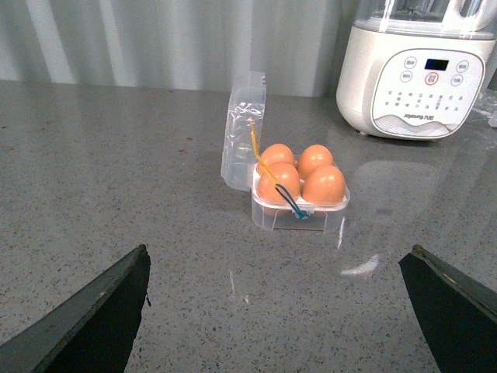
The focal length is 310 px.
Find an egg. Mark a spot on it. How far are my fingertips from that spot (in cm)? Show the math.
Where the fingertips would meet: at (275, 256), depth ≈ 10.2 cm
Egg: at (324, 184), depth ≈ 29.9 cm
Forward = object depth − fingertip depth = 29.9 − 10.2 = 19.7 cm
Right of the fingertips ≈ 6.6 cm
Down from the fingertips ≈ -2.8 cm
Total distance = √(forward² + right² + down²) = √(19.7² + 6.6² + (-2.8)²) = 21.0 cm
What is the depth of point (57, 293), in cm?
24.1
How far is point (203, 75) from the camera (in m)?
0.735
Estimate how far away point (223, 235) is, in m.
0.307
